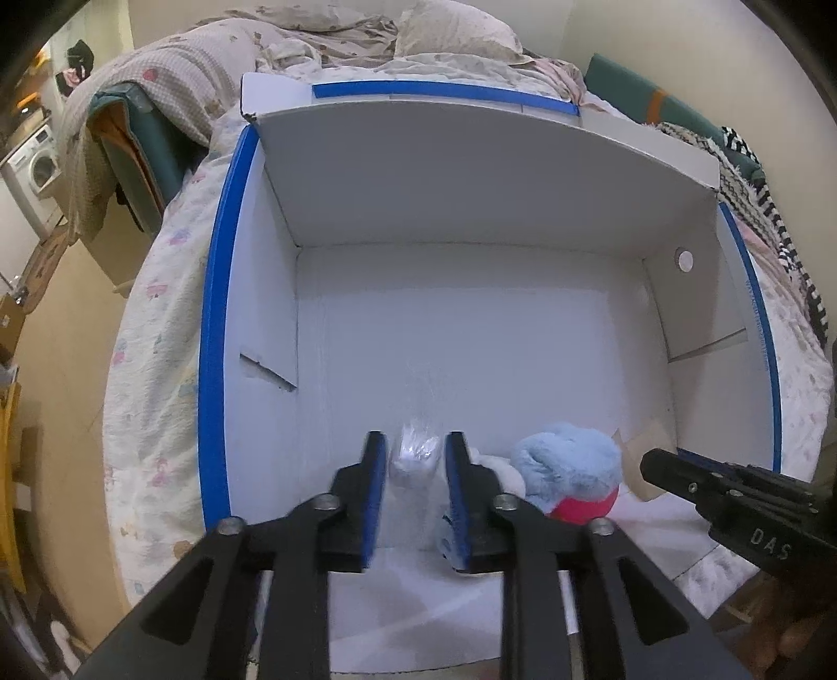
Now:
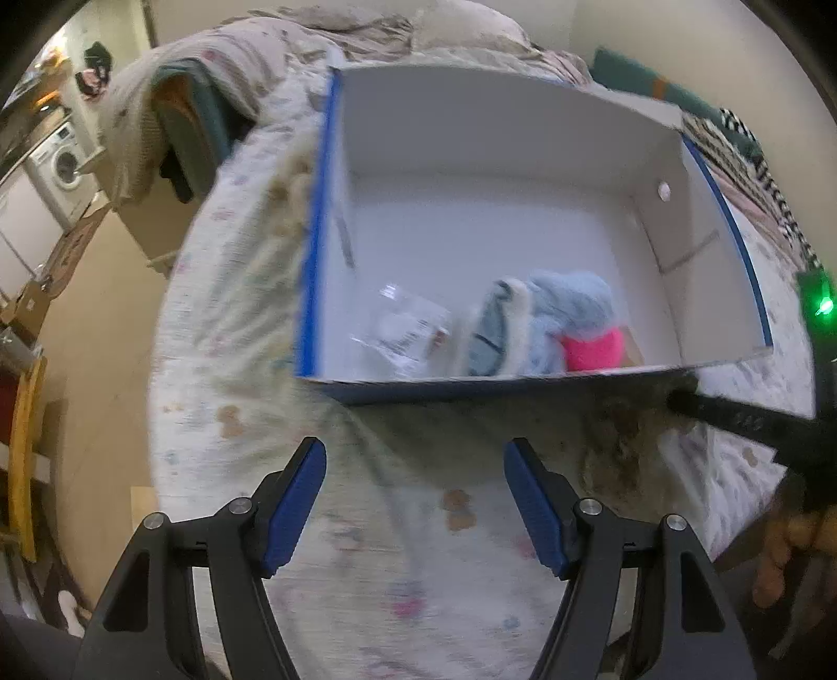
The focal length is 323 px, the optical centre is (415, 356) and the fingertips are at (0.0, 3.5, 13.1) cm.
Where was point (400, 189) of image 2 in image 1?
[358, 266]
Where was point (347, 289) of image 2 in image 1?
[280, 421]
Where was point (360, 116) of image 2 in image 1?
[293, 176]
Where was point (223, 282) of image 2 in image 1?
[156, 388]
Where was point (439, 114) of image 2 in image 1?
[407, 167]
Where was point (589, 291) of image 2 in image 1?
[592, 467]
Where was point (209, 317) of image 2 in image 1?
[147, 432]
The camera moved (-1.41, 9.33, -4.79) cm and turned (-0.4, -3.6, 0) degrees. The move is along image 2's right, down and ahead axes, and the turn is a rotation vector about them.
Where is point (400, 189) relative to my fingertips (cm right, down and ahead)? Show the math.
Same point in image 1: (358, 266)
Lens distortion: too large to triangulate
Estimated depth: about 27.5 cm
Right of the camera: about -1.4 cm
Down from the camera: about -15.7 cm
Offset = (right, down, depth) - fingertips = (-1.4, -15.7, 27.5) - (0.0, 3.5, 13.1) = (-1.4, -19.2, 14.4) cm
Between the fingers? no
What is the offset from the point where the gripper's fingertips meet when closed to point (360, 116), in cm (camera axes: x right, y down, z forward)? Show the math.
Same point in image 1: (293, 176)
Lens distortion: too large to triangulate
Estimated depth: about 20.7 cm
Right of the camera: about -4.4 cm
Down from the camera: about -19.4 cm
Offset = (right, down, depth) - fingertips = (-4.4, -19.4, 20.7) - (0.0, 3.5, 13.1) = (-4.4, -22.9, 7.6) cm
Between the fingers? no
